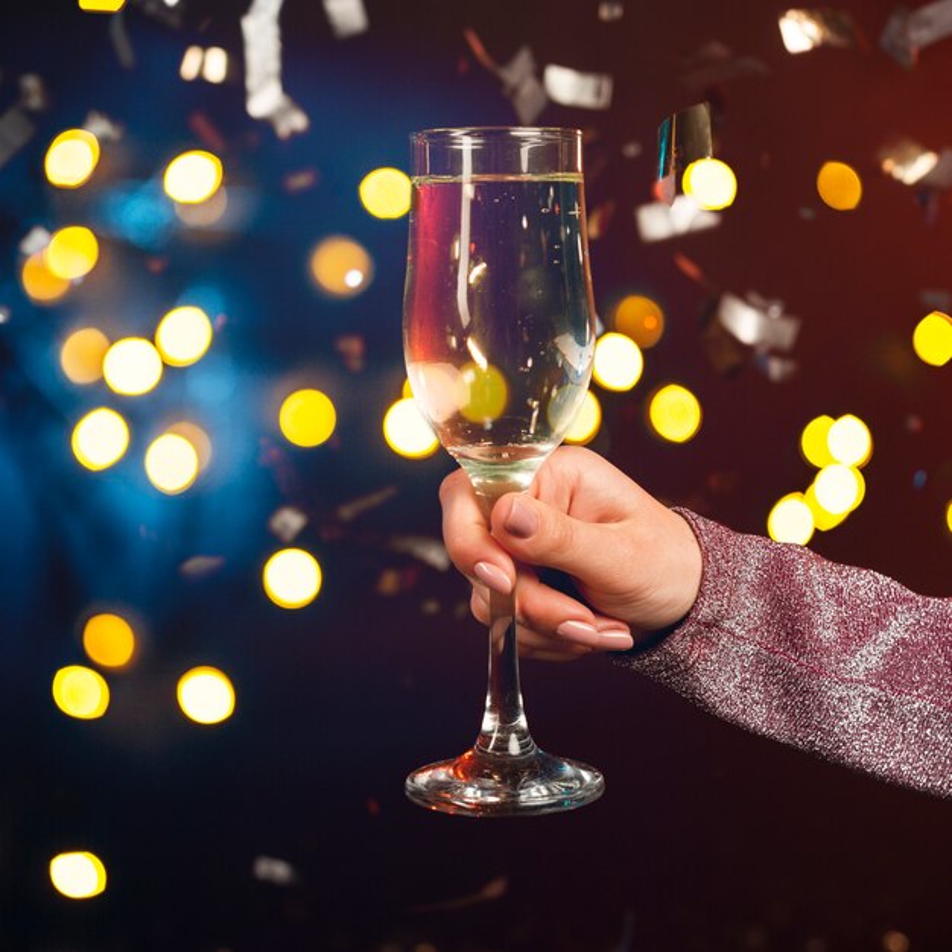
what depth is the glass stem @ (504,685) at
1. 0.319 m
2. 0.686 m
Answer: 2
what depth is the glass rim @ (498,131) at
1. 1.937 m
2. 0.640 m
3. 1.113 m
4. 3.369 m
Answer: 2
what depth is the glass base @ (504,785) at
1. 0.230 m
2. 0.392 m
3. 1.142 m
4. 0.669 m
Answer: 4
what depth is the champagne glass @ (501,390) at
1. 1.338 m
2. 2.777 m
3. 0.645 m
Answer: 3
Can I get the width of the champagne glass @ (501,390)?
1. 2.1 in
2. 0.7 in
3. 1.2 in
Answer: 1
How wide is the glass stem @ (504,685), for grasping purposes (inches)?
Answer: 0.4 in
